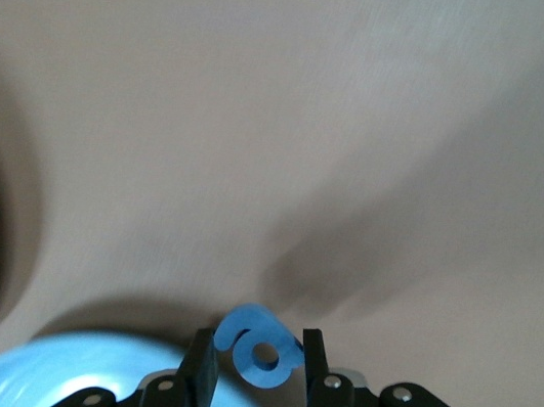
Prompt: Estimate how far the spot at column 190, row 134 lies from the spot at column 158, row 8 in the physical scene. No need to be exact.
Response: 6 cm

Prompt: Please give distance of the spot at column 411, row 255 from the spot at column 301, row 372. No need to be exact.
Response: 8 cm

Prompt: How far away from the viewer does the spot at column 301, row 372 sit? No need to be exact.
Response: 20 cm

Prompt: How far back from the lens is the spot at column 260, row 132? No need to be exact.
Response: 19 cm

